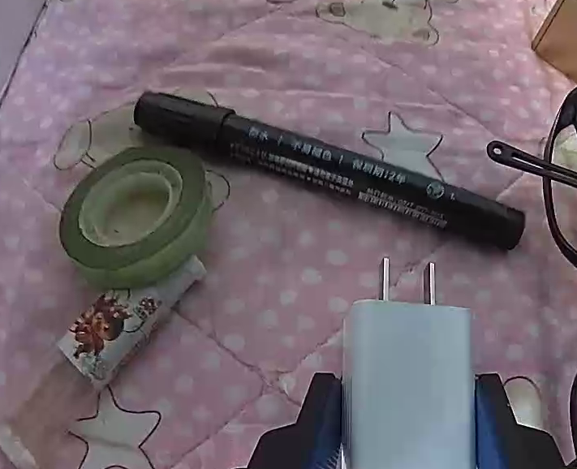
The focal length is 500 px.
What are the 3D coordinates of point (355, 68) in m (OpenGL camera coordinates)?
(0.024, 0.064, -0.183)

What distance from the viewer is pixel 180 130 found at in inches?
6.30

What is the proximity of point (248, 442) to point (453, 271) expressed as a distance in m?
0.080

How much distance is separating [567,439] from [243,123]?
142 mm

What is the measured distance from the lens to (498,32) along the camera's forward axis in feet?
0.650

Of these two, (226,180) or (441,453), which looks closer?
(441,453)

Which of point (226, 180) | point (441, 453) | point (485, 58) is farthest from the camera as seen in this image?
point (485, 58)

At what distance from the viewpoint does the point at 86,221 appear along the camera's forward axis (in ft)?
0.467

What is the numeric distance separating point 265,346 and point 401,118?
94 mm

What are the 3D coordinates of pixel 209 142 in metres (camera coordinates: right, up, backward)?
(-0.026, 0.029, -0.158)

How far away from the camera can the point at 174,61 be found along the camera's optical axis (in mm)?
184

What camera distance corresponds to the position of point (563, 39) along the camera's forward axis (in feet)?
0.591

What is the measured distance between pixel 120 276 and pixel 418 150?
0.347ft

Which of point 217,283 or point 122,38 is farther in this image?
point 122,38

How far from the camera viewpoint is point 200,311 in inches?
5.62

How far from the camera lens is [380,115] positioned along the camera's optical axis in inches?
6.83

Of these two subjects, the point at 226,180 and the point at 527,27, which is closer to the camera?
the point at 226,180

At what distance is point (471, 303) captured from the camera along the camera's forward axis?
143 mm

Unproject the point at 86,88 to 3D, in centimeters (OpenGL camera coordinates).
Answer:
(-8.1, 5.6, -17.8)

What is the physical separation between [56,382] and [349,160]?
4.38 inches

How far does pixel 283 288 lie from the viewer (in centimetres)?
14.6

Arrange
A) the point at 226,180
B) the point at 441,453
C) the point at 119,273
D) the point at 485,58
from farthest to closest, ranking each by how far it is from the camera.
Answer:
1. the point at 485,58
2. the point at 226,180
3. the point at 119,273
4. the point at 441,453

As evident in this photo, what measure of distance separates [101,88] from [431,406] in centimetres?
16.0
